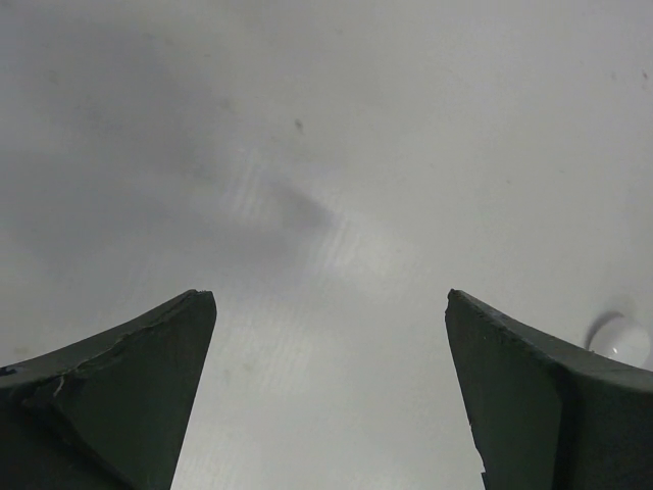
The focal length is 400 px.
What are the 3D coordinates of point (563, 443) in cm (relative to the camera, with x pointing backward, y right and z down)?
(-7.1, 4.3, 3.5)

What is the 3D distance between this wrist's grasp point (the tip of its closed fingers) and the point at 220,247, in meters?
0.073

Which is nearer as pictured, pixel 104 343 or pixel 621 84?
pixel 104 343

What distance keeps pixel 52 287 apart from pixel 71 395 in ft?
0.430

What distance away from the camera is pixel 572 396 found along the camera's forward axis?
69mm

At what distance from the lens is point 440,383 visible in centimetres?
26.5

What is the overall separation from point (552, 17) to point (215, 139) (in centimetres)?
20.3

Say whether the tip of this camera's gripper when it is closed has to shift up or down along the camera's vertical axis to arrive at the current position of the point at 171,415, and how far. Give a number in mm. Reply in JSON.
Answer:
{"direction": "down", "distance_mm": 30}

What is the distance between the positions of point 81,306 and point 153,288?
3.2 centimetres

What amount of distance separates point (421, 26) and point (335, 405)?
217 mm

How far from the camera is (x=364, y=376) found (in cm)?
24.3

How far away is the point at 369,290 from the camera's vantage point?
0.230 m

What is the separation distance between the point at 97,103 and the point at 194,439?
0.174 m

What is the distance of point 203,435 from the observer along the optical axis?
218 mm

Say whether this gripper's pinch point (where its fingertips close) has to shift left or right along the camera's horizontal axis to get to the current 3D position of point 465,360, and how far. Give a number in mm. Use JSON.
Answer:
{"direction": "right", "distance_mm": 43}

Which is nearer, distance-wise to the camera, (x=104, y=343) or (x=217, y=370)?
(x=104, y=343)

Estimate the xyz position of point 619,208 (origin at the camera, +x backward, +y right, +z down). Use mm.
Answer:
(-282, 209, -29)

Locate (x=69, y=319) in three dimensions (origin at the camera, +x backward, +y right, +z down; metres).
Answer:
(-0.181, -0.118, 0.032)

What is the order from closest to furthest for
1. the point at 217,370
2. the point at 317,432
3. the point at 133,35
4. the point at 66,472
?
the point at 66,472
the point at 133,35
the point at 217,370
the point at 317,432

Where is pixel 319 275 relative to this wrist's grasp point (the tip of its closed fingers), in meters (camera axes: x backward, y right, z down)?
(-0.068, -0.004, -0.004)

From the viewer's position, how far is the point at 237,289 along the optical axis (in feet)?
0.671

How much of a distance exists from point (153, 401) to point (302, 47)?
0.162 m

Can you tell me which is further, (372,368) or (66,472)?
(372,368)

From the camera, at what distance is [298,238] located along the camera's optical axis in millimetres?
208

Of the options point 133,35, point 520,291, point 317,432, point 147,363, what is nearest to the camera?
point 147,363

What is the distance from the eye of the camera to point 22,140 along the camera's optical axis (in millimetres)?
160

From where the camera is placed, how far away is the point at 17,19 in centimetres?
15.1
